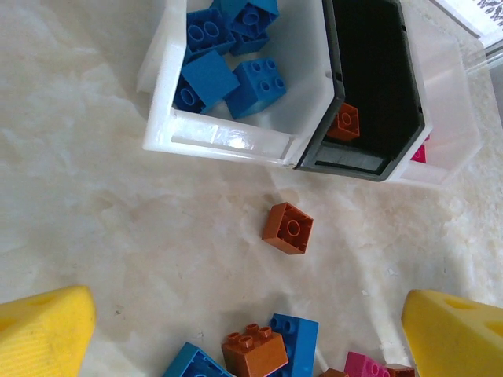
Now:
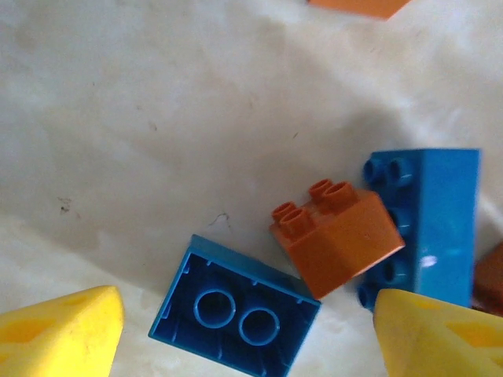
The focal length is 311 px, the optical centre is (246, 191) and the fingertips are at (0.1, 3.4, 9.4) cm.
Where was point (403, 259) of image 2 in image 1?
[287, 370]
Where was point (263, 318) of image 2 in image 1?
out of view
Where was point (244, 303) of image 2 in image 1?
out of view
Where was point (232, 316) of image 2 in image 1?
out of view
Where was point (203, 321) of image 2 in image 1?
out of view
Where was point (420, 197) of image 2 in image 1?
[296, 340]
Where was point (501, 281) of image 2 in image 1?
out of view
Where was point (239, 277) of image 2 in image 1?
[216, 369]
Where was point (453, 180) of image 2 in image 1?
[308, 335]
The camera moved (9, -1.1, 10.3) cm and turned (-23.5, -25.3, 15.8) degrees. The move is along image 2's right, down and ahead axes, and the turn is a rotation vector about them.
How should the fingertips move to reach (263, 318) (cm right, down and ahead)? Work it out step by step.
Same point in image 1: out of view, so can't triangulate
Estimated depth ~ 10.7 cm
Right of the camera = (x - centre x) * depth / focal length = (263 - 246) * 10.7 / 311 = 0.6 cm
Down from the camera = (y - centre y) * depth / focal length = (318 - 191) * 10.7 / 311 = 4.4 cm
Offset = (right, down, depth) - fingertips = (0.6, 4.4, 10.7) - (0.1, 3.4, 9.4) = (0.5, 1.0, 1.3) cm
Between the fingers? maybe
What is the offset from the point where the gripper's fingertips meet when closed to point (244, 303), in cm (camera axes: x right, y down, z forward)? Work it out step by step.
Same point in image 1: out of view, so can't triangulate
Estimated depth ~ 10.4 cm
Right of the camera = (x - centre x) * depth / focal length = (244 - 246) * 10.4 / 311 = -0.1 cm
Down from the camera = (y - centre y) * depth / focal length = (303 - 191) * 10.4 / 311 = 3.7 cm
Offset = (right, down, depth) - fingertips = (-0.1, 3.7, 10.4) - (0.1, 3.4, 9.4) = (-0.2, 0.3, 1.0) cm
Between the fingers? maybe
